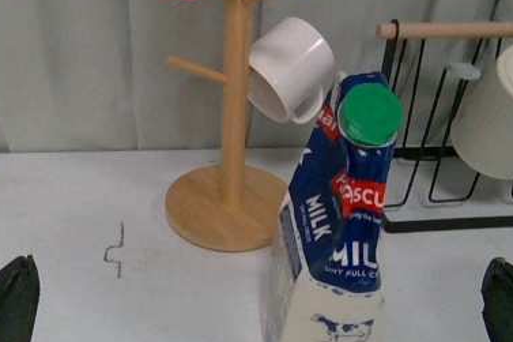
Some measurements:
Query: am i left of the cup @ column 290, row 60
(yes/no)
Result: Yes.
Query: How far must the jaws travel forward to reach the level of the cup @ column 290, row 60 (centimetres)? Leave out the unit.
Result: 34.7
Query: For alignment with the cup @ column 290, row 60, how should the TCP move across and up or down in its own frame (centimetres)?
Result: right by 6.5; down by 9.4
